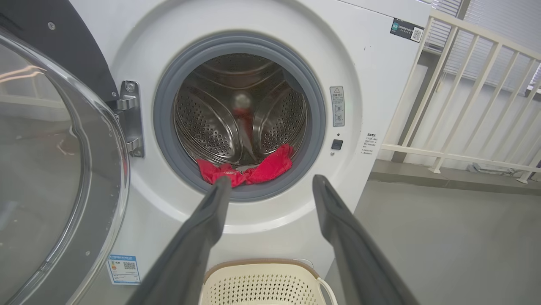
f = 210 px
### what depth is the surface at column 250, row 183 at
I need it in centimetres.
48.7 centimetres

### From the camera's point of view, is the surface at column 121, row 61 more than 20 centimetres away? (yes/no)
yes

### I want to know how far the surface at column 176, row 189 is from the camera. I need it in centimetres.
42.3 centimetres

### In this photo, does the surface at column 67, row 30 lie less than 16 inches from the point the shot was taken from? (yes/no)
yes

